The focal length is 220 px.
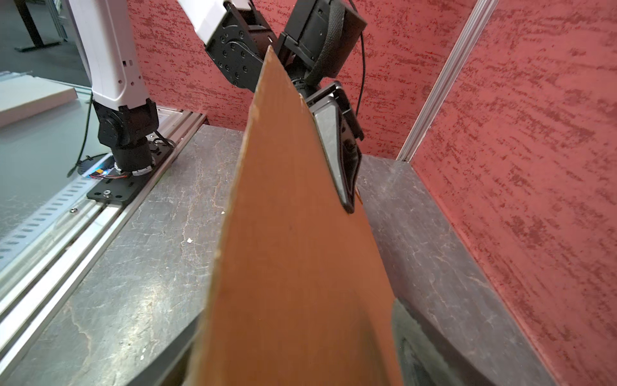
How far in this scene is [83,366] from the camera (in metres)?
0.240

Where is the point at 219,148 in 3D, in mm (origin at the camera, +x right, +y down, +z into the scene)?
(-236, -101, 601)

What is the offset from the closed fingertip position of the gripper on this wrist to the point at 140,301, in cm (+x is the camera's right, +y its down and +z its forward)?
(-22.4, 9.6, 20.2)

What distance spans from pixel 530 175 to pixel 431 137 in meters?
0.329

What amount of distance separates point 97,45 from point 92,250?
0.281 meters

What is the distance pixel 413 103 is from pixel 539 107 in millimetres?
336

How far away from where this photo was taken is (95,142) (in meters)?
0.496

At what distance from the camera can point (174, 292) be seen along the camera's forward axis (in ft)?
1.027

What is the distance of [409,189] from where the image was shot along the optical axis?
64.6 cm

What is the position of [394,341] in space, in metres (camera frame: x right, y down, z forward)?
(0.040, 0.064, 0.096)

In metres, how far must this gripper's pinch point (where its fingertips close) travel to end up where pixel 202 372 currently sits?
0.065

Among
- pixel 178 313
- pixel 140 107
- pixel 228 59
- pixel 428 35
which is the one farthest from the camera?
pixel 428 35

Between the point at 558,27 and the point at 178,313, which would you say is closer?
the point at 178,313

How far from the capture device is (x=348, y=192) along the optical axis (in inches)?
6.34

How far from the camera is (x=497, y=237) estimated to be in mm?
470

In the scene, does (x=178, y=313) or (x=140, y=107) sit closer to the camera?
(x=178, y=313)

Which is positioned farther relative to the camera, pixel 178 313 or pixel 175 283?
pixel 175 283

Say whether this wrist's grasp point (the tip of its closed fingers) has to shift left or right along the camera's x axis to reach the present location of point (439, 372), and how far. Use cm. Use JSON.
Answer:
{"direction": "right", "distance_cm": 4.0}

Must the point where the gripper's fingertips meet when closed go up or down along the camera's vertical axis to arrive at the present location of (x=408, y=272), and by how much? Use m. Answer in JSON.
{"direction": "down", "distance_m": 0.106}

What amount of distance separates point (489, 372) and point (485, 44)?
68.3 centimetres

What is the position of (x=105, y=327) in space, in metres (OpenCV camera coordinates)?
(-0.248, 0.164, 0.268)

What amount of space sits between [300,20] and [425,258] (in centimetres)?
46.6

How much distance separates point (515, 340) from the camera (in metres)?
0.366

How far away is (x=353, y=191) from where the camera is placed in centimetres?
17.3

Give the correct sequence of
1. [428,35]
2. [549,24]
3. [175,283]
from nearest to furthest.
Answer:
[175,283], [549,24], [428,35]

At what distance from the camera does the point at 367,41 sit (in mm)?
614

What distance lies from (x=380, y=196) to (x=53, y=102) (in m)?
0.892
